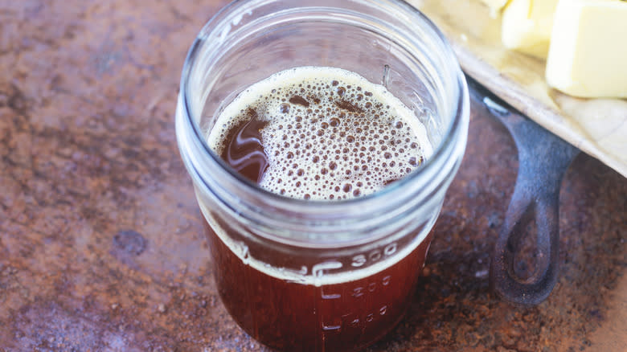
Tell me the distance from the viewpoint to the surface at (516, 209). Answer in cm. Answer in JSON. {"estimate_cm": 37.9}
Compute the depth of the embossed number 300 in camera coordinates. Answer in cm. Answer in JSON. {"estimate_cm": 31.5}
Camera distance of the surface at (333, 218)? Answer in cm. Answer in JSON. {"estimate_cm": 28.9}
